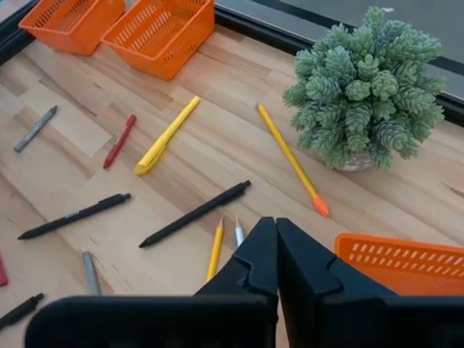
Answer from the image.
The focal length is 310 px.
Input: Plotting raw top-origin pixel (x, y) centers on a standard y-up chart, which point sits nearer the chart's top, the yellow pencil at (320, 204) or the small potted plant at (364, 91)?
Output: the yellow pencil
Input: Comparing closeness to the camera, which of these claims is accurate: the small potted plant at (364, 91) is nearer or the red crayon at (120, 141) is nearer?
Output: the small potted plant is nearer
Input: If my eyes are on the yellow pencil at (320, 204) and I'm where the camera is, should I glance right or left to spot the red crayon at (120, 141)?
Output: left
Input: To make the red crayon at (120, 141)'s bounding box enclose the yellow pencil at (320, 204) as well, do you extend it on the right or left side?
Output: right
